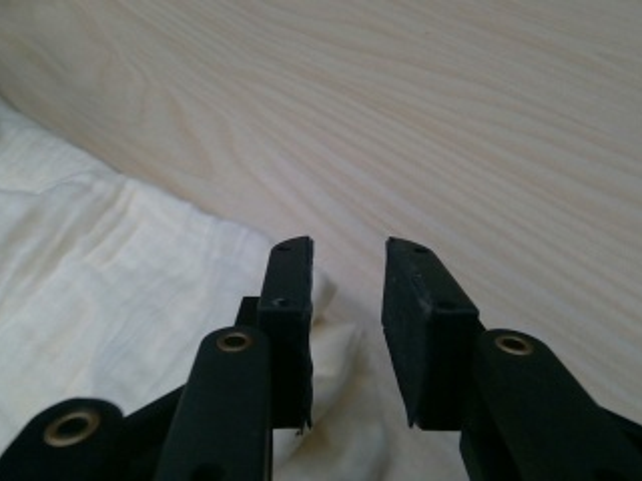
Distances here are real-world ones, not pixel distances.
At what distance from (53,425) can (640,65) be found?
0.277 meters

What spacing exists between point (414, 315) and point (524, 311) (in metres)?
0.093

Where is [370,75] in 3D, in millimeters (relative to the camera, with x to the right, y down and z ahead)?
(25, -86, 228)

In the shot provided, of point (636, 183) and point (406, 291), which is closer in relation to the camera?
point (406, 291)

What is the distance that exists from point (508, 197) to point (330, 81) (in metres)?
0.108

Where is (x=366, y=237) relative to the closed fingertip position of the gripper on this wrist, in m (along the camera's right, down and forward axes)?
(0.013, -0.008, 0.061)

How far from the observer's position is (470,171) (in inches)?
7.44

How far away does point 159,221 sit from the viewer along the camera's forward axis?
0.542 feet

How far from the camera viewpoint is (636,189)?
179mm

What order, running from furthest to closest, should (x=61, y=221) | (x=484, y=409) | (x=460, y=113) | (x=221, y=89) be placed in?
(x=221, y=89) > (x=460, y=113) > (x=61, y=221) > (x=484, y=409)

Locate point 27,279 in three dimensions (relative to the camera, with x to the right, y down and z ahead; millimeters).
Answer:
(-109, 15, 157)

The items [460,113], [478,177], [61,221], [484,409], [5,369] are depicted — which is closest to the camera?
[484,409]

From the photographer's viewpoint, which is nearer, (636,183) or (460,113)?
(636,183)

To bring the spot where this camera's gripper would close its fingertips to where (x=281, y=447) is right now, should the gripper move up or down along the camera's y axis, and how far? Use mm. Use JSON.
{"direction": "down", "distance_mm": 54}

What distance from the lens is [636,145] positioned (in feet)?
0.629

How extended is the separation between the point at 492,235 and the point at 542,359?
111mm

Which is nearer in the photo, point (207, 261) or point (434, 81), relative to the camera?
point (207, 261)

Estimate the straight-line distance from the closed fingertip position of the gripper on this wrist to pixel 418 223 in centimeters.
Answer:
7.3

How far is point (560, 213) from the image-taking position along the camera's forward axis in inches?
6.87

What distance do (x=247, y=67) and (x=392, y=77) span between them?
0.258 ft

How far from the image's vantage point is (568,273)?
16.0 centimetres

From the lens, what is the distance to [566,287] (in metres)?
0.157

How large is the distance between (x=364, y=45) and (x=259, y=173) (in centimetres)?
10.6

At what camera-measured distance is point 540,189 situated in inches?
7.15

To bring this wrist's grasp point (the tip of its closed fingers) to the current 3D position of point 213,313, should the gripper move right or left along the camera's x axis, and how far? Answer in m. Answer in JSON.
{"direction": "left", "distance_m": 0.037}

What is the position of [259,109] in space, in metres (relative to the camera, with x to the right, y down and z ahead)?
(-0.031, -0.066, 0.218)

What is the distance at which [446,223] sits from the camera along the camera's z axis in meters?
0.175
